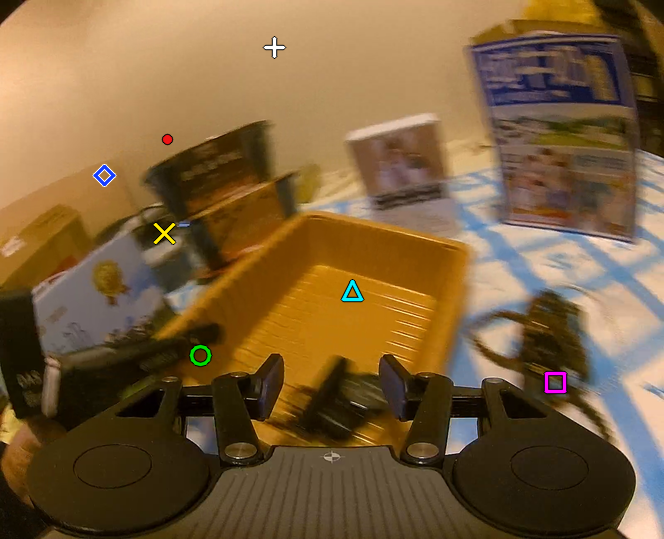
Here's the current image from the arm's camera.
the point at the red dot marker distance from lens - 1.125 m
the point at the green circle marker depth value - 0.251 m
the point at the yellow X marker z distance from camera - 0.904 m
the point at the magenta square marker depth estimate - 0.185 m
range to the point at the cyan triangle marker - 0.362 m
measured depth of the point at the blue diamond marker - 1.094 m
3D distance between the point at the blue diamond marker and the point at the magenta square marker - 1.642 m
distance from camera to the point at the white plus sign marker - 0.932 m
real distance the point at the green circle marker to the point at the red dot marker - 1.283 m
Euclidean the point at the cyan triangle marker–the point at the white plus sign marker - 1.124 m
